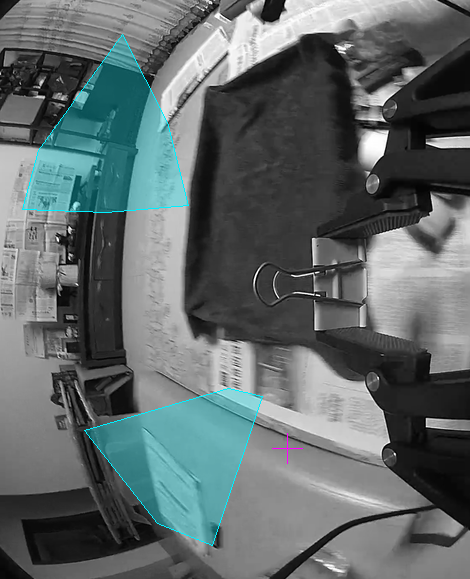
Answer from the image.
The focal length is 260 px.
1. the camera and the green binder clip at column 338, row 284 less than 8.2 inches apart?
yes
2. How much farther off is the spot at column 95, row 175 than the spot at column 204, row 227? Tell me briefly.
60.0 inches, approximately.
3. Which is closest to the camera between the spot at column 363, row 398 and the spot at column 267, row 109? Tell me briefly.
The spot at column 363, row 398 is closer.
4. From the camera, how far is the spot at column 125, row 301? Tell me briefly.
Somewhere near 75.4 inches.
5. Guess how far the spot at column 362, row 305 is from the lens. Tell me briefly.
Estimated at 4.2 inches.
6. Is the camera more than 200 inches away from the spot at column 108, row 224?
no
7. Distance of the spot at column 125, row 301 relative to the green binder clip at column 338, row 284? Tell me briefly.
Close to 79.9 inches.
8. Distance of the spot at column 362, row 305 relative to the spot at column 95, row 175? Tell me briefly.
Estimated: 94.0 inches.
